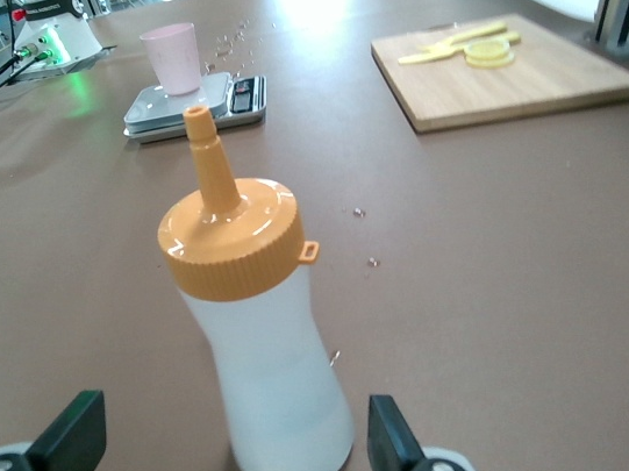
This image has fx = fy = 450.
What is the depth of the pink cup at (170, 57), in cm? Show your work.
Real span ≈ 9.6 cm
Opposite edges: (165, 25), (177, 94)
Span in the image = √((177 − 165)² + (94 − 25)²) = 70 px
Depth = focal length × real span / span in the image = 450 × 9.6 / 70 = 61.7 cm
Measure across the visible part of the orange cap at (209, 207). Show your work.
Real span ≈ 4.5 cm
Opposite edges: (158, 234), (266, 179)
Span in the image = √((266 − 158)² + (234 − 179)²) = 121 px
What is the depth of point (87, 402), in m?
0.14
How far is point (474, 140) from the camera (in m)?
0.48
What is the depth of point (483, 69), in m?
0.58
